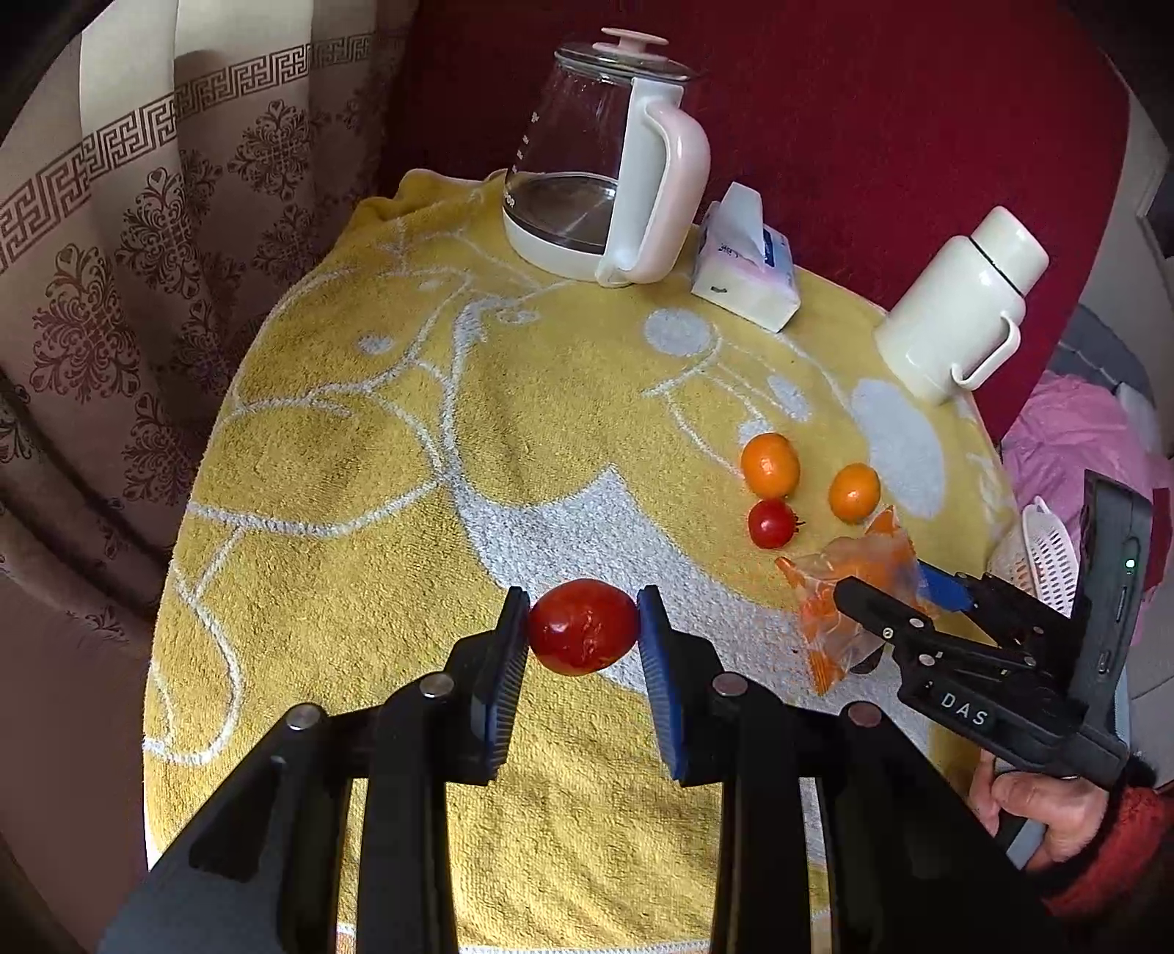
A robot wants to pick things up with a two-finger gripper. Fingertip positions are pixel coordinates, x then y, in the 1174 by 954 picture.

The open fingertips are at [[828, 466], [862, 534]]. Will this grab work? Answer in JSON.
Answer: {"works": true}

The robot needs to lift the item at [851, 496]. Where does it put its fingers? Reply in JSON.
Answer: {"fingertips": [[825, 464], [869, 534]]}

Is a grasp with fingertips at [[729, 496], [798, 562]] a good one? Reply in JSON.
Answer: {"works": true}

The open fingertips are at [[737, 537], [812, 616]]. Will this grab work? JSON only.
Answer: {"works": false, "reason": "slips"}

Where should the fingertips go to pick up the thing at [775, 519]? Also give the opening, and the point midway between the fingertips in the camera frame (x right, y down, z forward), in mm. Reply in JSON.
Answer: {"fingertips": [[734, 501], [792, 556]], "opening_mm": 50, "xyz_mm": [109, 27, 254]}

